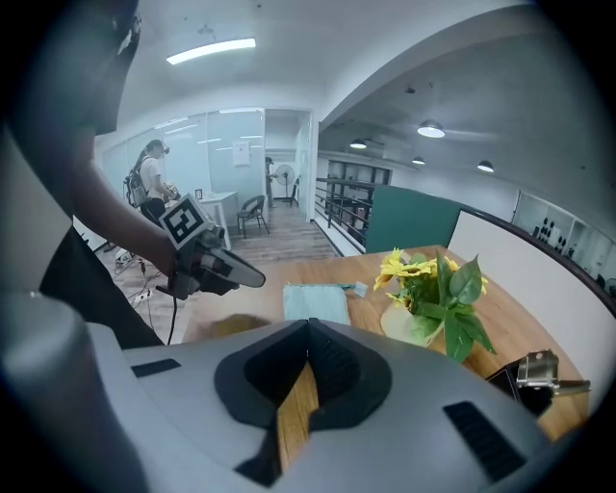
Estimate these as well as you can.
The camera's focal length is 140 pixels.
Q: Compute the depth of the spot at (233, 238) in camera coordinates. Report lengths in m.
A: 2.362 m
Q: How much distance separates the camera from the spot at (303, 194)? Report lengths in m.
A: 3.318 m
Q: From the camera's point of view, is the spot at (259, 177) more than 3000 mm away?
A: no
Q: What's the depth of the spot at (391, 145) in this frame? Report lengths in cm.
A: 388.8 cm
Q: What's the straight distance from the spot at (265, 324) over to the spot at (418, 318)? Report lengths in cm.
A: 26.1 cm
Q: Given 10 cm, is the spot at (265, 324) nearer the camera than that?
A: no
